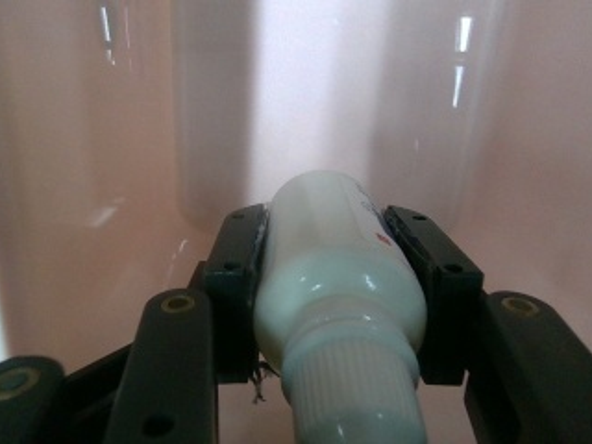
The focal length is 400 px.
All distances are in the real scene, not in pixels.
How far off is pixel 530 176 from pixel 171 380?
0.662ft

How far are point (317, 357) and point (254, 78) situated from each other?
148 millimetres

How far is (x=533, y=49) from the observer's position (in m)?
0.18

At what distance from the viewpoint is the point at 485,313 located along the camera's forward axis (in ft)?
0.23

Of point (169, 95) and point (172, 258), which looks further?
point (172, 258)

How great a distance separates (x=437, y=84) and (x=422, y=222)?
115mm

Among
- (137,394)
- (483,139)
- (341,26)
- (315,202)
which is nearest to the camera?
(137,394)

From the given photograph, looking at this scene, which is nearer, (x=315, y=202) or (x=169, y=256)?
(x=315, y=202)

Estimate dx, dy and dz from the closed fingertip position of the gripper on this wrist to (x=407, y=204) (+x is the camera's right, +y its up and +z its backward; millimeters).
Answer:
(51, 15, -91)

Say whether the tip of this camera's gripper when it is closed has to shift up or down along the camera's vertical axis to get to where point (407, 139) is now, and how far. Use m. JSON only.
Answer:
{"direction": "up", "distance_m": 0.046}

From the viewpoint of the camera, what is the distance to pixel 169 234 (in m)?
0.20

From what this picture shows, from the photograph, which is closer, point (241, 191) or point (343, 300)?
point (343, 300)

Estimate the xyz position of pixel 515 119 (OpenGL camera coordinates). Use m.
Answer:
(0.103, 0.048, -0.191)

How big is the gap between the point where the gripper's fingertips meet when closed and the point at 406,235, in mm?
29

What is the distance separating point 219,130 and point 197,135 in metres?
0.01

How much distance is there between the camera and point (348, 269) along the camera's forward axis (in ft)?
0.23

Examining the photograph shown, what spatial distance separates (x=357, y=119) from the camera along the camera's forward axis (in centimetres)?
18.8

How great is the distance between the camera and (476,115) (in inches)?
7.46

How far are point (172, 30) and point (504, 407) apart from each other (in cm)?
17.7

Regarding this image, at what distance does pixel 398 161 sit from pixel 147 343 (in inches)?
6.32

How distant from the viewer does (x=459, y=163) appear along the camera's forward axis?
0.20 m

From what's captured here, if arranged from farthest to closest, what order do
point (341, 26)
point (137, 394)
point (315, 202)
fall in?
point (341, 26) > point (315, 202) > point (137, 394)

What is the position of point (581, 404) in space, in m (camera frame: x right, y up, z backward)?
(0.036, -0.023, -0.052)

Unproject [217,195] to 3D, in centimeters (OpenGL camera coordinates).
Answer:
(-3.9, 1.3, -19.8)

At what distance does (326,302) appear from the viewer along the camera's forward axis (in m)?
0.07

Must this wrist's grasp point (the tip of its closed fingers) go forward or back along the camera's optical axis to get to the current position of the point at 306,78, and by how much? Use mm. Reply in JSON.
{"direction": "forward", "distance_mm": 68}

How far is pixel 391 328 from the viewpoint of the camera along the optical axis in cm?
6.4
